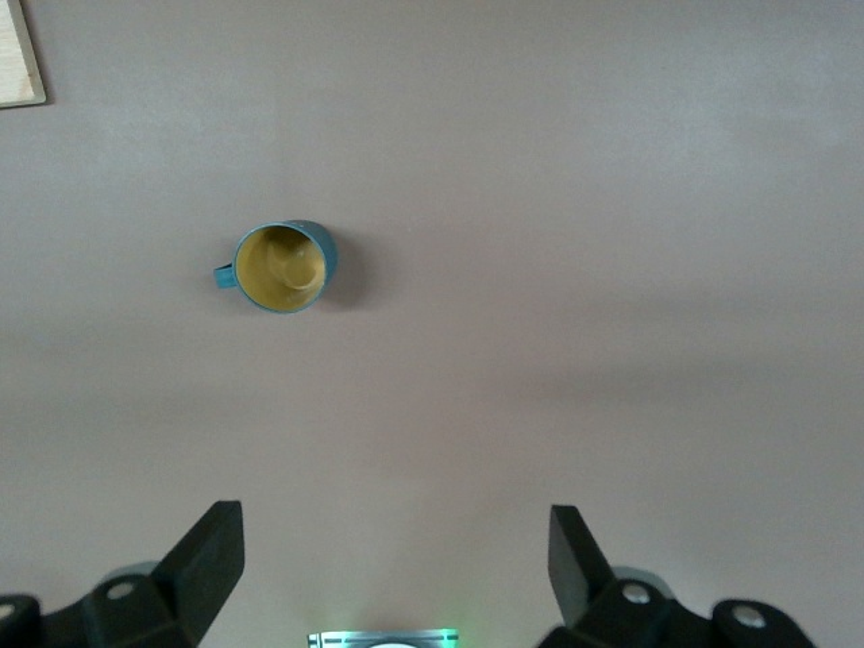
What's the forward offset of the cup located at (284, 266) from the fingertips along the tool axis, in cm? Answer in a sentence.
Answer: Moving straight along its axis, the tool tip reaches the level of the cup located at (284, 266) after 40.5 centimeters.
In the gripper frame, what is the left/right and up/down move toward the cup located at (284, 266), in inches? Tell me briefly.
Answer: Shift 5.8 inches to the left and 3.0 inches up.
